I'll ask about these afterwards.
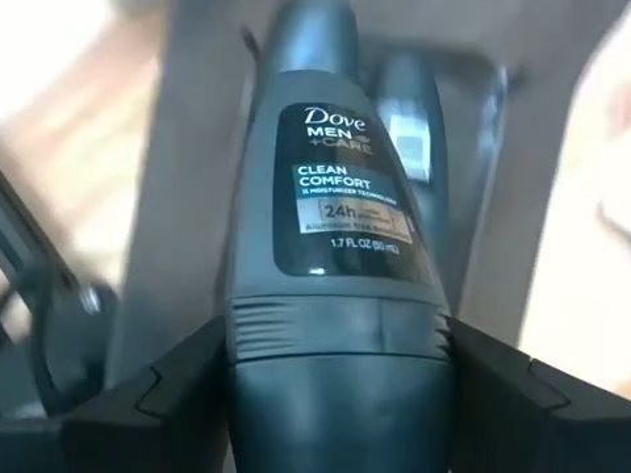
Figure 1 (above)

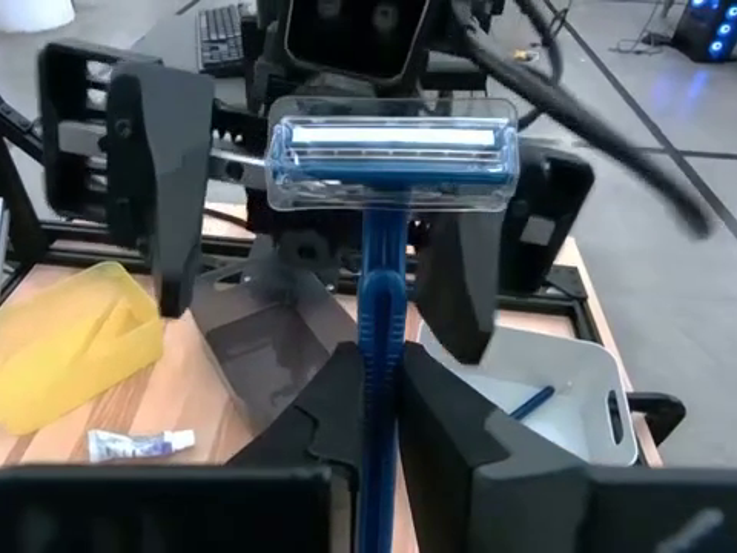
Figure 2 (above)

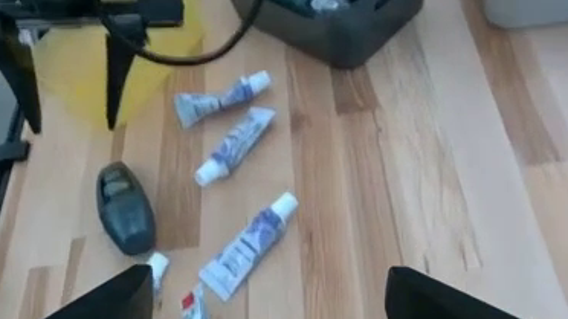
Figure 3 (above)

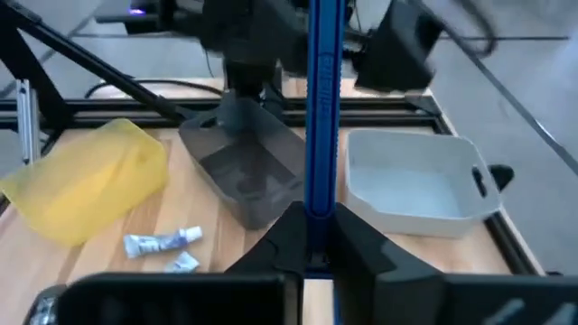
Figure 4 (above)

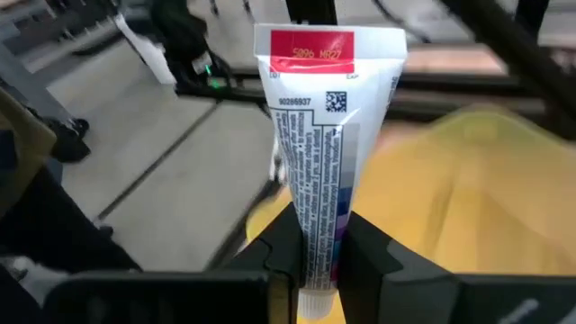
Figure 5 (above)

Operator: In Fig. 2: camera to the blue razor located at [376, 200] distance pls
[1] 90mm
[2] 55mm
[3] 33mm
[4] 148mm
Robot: 1
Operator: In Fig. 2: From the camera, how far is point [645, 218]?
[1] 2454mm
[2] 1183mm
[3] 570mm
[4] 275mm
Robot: 1
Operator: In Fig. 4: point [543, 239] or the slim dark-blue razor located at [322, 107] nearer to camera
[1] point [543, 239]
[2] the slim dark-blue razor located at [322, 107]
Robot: 2
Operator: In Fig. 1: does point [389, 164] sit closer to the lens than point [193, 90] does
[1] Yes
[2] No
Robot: 1
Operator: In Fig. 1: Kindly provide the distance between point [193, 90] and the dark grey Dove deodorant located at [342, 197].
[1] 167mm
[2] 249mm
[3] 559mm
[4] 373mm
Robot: 1
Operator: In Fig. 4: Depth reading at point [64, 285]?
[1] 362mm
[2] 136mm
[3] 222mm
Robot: 1
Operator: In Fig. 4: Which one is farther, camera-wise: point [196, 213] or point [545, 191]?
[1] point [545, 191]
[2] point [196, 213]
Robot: 1
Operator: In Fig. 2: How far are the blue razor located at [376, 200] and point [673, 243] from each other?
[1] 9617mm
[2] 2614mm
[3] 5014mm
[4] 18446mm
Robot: 2
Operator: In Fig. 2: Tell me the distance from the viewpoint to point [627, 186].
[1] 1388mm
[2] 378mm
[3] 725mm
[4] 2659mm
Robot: 4
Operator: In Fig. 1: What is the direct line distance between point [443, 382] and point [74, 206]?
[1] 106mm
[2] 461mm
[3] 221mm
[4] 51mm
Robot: 3
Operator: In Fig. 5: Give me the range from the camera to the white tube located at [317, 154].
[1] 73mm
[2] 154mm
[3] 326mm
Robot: 1
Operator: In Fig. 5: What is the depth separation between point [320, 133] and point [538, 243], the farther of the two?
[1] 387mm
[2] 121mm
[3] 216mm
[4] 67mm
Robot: 2
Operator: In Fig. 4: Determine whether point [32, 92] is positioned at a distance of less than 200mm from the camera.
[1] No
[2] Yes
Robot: 1
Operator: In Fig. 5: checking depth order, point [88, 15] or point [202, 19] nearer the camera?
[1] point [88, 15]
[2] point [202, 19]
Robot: 2
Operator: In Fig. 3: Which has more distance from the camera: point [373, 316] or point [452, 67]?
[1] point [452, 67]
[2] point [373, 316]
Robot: 1
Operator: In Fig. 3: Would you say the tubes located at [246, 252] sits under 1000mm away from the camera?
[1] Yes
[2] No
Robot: 1
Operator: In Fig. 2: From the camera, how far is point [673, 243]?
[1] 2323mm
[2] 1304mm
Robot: 1
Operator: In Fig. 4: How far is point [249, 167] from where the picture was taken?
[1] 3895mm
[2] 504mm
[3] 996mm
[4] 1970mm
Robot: 2
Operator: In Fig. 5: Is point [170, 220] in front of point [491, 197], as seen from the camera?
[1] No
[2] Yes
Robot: 1
